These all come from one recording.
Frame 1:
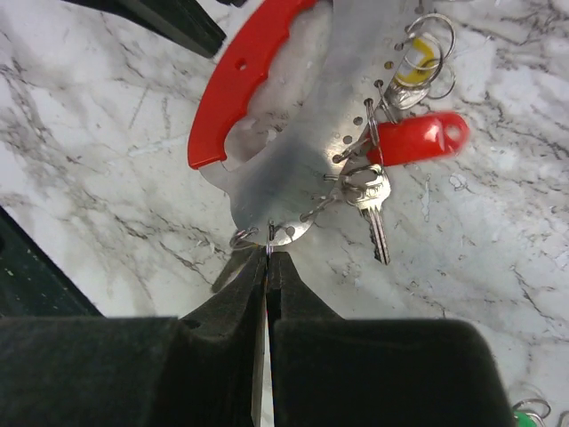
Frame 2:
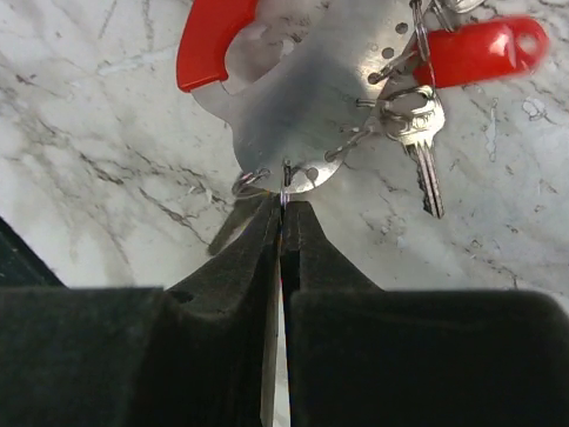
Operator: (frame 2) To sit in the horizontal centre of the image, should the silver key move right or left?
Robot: Left
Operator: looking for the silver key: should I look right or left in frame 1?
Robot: Right
